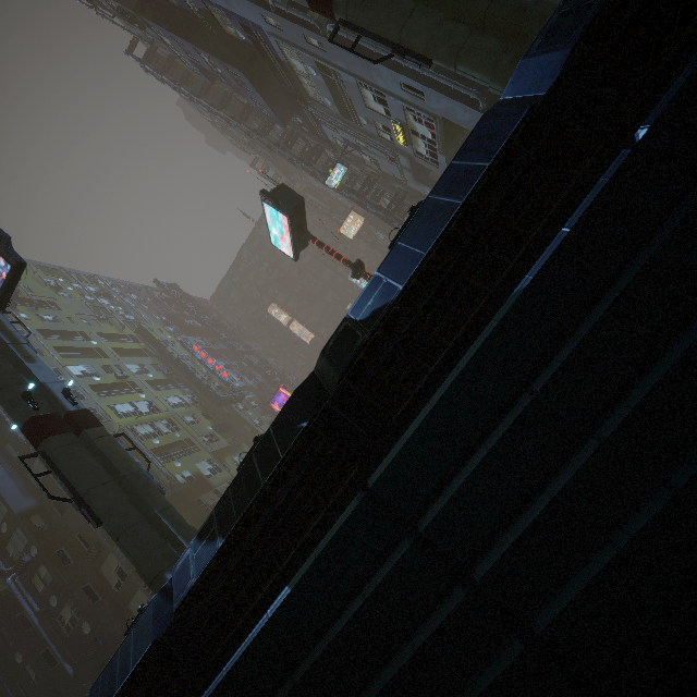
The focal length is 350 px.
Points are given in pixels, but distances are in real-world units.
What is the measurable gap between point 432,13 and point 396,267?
855 cm

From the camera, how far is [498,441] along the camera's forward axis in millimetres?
4793

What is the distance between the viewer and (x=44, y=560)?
21.6 meters

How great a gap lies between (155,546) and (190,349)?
4378cm

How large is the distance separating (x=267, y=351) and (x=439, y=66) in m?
61.6

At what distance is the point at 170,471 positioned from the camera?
29.2 m

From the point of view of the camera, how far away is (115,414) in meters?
31.2

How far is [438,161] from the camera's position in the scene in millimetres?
20594

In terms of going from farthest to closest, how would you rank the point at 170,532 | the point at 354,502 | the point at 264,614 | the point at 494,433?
the point at 170,532 > the point at 264,614 > the point at 354,502 > the point at 494,433

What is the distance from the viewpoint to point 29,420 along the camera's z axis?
39.8 ft

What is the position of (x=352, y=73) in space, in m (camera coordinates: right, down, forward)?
(0.19, -14.04, 17.80)

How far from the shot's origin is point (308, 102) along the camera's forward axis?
82.2 ft

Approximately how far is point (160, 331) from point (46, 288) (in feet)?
42.9

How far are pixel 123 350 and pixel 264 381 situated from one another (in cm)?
2094

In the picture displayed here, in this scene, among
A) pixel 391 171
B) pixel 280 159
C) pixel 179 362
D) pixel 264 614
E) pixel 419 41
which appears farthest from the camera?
pixel 280 159

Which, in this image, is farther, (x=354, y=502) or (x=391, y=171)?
(x=391, y=171)

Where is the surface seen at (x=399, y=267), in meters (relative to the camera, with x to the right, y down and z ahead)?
(0.88, -1.40, 6.02)

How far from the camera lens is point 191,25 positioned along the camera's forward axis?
2456 centimetres

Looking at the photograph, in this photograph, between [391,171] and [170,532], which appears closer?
[170,532]

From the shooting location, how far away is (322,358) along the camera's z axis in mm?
6703

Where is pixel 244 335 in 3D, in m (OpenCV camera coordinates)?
(-20.11, -2.42, 67.38)

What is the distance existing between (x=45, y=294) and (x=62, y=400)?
3694 centimetres

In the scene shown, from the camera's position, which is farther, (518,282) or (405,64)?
(405,64)
